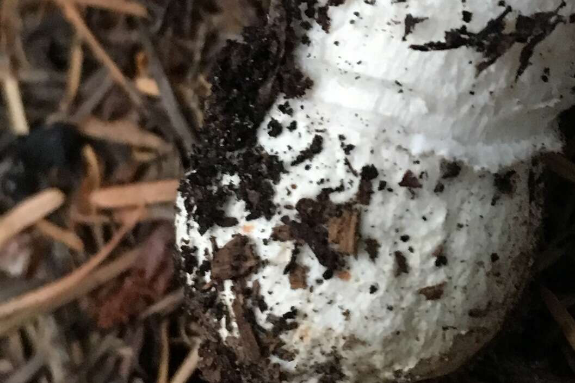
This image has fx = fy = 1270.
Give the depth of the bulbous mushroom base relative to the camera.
Around 0.109 meters
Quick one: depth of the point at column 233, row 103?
Around 0.118 meters
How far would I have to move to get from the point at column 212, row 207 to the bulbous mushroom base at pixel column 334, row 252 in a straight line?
Around 0.013 meters
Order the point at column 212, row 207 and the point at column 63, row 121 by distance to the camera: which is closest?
The point at column 212, row 207
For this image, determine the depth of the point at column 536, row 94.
Around 0.112 meters
